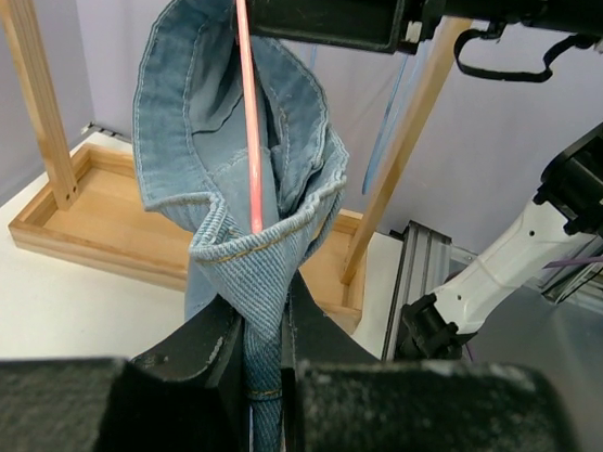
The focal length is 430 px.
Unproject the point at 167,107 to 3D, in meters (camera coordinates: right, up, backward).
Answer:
(-0.054, 0.047, -0.169)

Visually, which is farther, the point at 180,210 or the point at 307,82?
the point at 307,82

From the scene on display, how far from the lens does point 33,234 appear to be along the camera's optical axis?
64.5cm

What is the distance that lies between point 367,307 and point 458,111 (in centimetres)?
36.3

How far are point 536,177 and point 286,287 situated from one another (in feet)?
2.507

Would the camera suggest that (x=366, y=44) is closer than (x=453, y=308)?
Yes

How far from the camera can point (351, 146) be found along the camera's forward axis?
0.829m

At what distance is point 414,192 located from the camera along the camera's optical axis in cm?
84.9

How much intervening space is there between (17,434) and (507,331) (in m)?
0.851

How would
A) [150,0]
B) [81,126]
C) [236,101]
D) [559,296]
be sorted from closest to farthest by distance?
[236,101] < [150,0] < [559,296] < [81,126]

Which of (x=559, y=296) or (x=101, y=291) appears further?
(x=559, y=296)

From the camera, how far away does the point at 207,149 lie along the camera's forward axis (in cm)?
17.0

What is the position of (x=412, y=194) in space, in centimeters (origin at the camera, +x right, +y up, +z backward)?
(22.0, 6.2, -85.4)

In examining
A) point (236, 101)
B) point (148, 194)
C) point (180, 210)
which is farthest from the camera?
point (236, 101)

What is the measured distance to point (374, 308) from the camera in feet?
2.440

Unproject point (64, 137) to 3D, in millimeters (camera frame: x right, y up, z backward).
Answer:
(-383, 144, -671)

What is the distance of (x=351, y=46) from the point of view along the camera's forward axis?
0.199 meters

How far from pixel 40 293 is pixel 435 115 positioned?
0.695 meters

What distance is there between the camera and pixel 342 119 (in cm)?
79.3

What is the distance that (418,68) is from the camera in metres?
0.693

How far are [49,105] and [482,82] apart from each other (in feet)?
2.162

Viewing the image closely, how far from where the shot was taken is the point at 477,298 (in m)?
0.529

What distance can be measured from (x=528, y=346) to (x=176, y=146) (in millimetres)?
778
